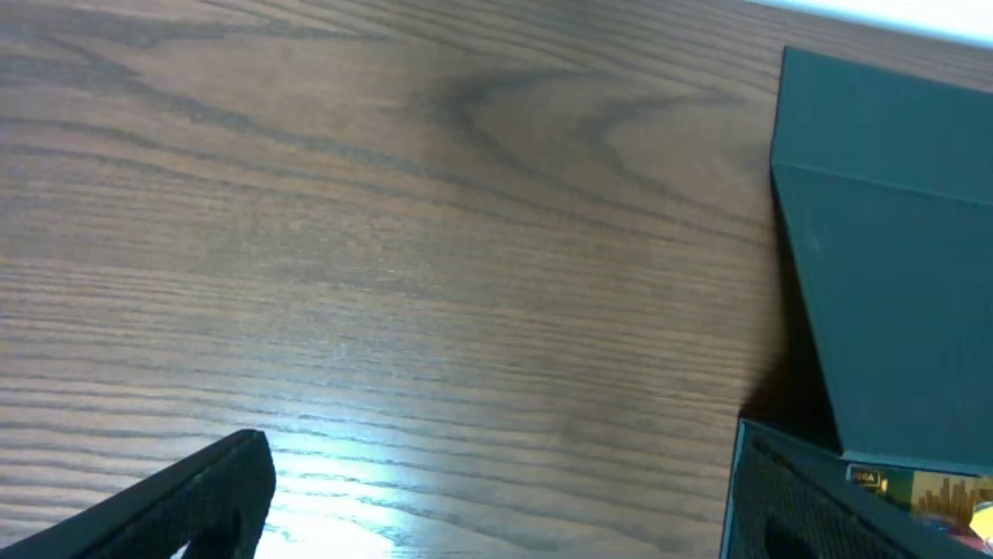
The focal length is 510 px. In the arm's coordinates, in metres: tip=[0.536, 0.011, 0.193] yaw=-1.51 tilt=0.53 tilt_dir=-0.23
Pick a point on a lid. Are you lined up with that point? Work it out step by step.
Lid: at (885, 132)
Spot straight below the gripper: (442, 355)
Gap right in the picture ~ 0.293 m
Gap up in the picture ~ 0.146 m
Picture right, in the arm's axes = (cos(yaw), sin(yaw)) = (cos(-1.51), sin(-1.51)) = (0.061, -0.998)
Picture up, in the arm's axes = (-sin(yaw), cos(yaw)) = (0.998, 0.061)
Move = gap right * picture right + gap up * picture up = 0.293 * (0.061, -0.998) + 0.146 * (0.998, 0.061) = (0.164, -0.284) m
New position = tip + move = (0.536, 0.011) + (0.164, -0.284) = (0.700, -0.273) m
Length of the move = sqrt(0.164**2 + (-0.284)**2) = 0.328 m
Lined up (within 0.02 m)? 0.328 >= 0.02, so no
